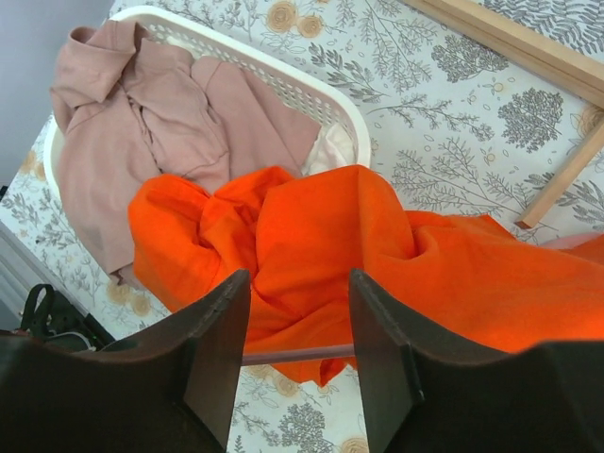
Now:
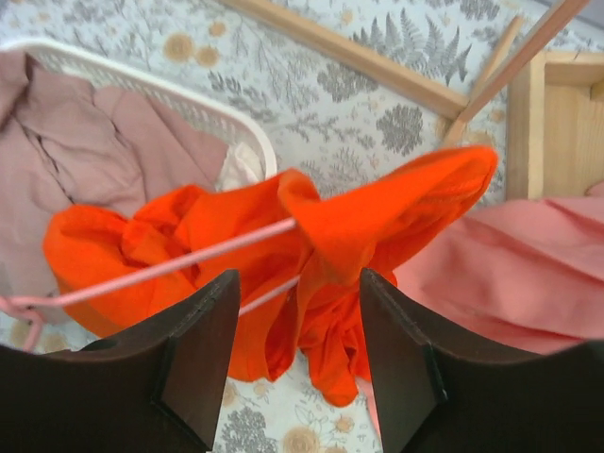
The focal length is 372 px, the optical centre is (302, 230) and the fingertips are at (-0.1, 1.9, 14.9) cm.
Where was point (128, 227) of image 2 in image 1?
[209, 204]
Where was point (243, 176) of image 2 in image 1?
[333, 162]
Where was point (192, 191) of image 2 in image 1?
[277, 173]
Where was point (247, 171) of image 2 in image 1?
[337, 156]
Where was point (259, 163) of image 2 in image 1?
[351, 148]
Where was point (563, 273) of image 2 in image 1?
out of view
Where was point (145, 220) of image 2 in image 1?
[226, 199]
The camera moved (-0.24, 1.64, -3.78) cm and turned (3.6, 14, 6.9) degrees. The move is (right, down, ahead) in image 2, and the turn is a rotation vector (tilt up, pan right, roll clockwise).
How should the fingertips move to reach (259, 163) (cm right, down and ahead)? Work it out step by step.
Same point in image 1: (351, 148)
Lens distortion: small
With the camera's turn undone = (351, 148) rotated by (-3.6, -14, -6.9) degrees = (251, 172)
Disparity in y = 172 - 163 = 9 px, too small to triangulate
Depth ~ 39.0 cm
Right of the camera = (x - centre x) * depth / focal length = (259 - 302) * 39.0 / 372 = -4.5 cm
Down from the camera = (y - centre y) * depth / focal length = (163 - 230) * 39.0 / 372 = -7.0 cm
Offset = (right, down, depth) - fingertips = (-4.5, -7.0, 39.0) - (-0.1, 1.9, 14.9) = (-4.4, -8.9, 24.1) cm
Is that point where the fingertips would close? no
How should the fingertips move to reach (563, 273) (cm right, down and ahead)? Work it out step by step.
Same point in image 1: out of view, so can't triangulate
Depth ~ 30.2 cm
Right of the camera ~ 21.5 cm
Down from the camera ~ 3.5 cm
Offset = (right, down, depth) - fingertips = (21.5, 3.5, 30.2) - (-0.1, 1.9, 14.9) = (21.6, 1.6, 15.3) cm
Is that point where the fingertips would close? no
